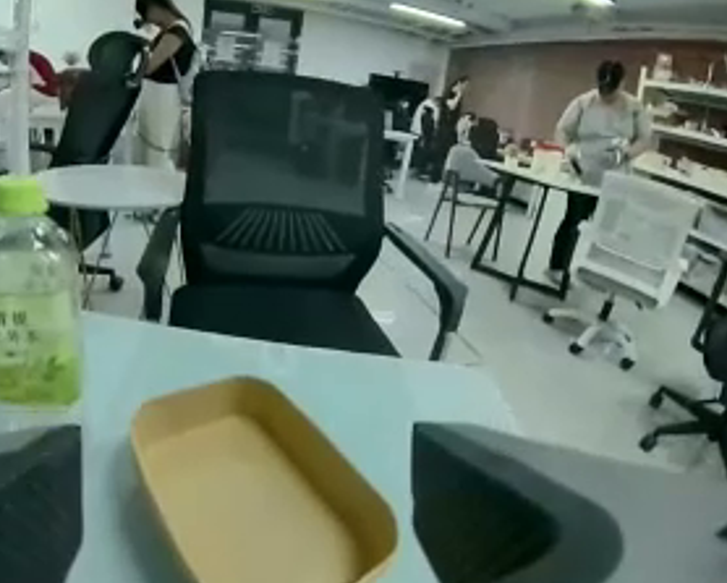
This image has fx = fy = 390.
I'd like to know which is nearer the camera: the spot at column 189, row 92 or the spot at column 435, row 58.
The spot at column 189, row 92 is the nearer one.
I'd like to know which is nearer the camera: the spot at column 283, row 349 or the spot at column 550, row 312.
The spot at column 283, row 349 is the nearer one.
I'd like to know which is nearer the camera: the spot at column 179, row 121 or the spot at column 30, row 346.
The spot at column 30, row 346 is the nearer one.
Can you tell how far the spot at column 90, row 168 is from the camera in metres?
0.93 meters or so.
distance from the spot at column 435, row 58 to the spot at column 90, row 168 in metres?
They're about 5.67 meters apart.
